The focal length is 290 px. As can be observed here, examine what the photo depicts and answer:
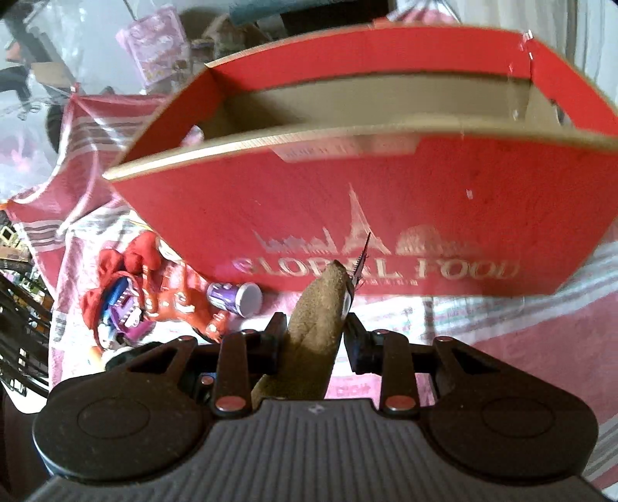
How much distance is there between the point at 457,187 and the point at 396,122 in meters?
0.068

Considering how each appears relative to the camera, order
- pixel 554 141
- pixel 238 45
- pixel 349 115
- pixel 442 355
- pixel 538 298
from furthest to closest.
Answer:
1. pixel 238 45
2. pixel 349 115
3. pixel 538 298
4. pixel 554 141
5. pixel 442 355

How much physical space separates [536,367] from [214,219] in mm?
403

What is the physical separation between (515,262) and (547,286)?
0.090m

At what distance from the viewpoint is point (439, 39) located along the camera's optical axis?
0.909ft

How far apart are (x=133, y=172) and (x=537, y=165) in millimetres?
326

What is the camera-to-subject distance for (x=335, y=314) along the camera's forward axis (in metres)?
0.122

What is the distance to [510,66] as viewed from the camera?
0.873 ft

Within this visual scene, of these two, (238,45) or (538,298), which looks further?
(238,45)

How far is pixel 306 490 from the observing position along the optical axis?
0.035m

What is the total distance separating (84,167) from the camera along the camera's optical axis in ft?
1.473

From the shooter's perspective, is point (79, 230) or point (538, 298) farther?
point (79, 230)

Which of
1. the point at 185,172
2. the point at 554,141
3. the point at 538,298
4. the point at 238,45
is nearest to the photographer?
the point at 554,141

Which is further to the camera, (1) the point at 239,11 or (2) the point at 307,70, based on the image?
(1) the point at 239,11

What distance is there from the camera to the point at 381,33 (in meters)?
0.295

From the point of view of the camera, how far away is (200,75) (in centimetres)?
35.8

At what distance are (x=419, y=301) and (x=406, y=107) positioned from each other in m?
0.283

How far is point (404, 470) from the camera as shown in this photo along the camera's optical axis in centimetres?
3.8

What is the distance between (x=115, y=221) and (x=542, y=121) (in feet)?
2.635

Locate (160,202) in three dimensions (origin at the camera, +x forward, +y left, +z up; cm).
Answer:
(25.8, 15.9, 5.0)

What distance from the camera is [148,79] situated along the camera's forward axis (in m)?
0.761

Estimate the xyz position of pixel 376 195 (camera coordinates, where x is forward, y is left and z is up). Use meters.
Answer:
(0.209, -0.044, 0.042)

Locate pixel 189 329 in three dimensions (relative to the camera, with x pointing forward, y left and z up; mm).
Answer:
(405, 199, -121)
